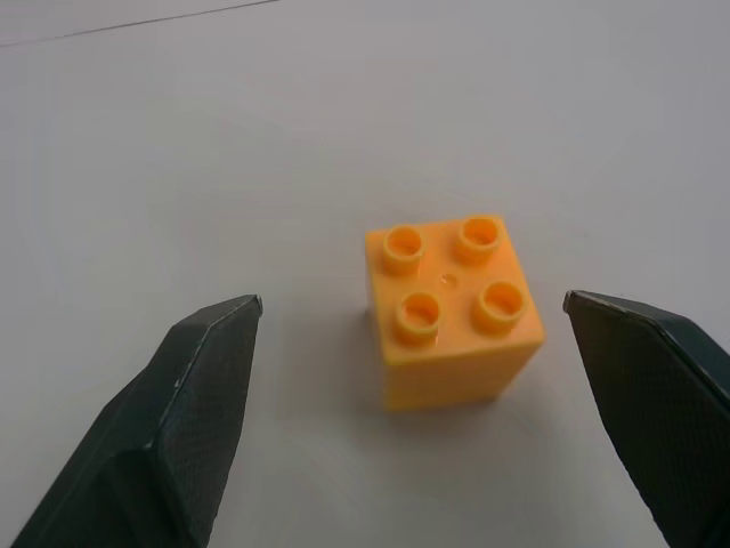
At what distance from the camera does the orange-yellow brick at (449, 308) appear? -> 88 millimetres
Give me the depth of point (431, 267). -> 93 millimetres
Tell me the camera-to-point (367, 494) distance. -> 94 millimetres
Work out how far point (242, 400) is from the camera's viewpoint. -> 86 millimetres
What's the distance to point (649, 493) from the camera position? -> 71 millimetres
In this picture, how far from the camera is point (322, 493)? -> 94 millimetres
